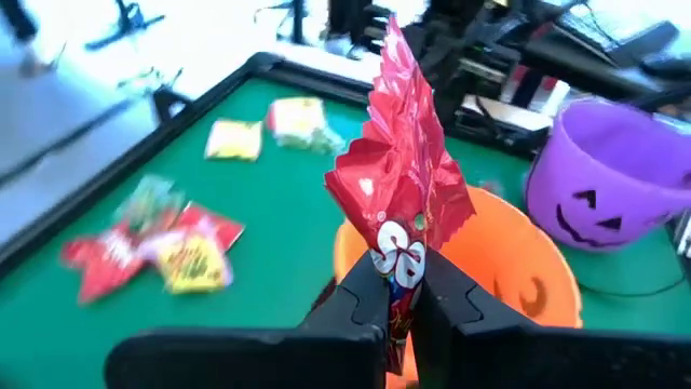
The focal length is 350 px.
closer: point <24, 137> or the red candy packet @ <402, 174>	The red candy packet @ <402, 174>
camera-to-point <279, 105> distance	57.3 cm
range to point <163, 340>	3.6 cm
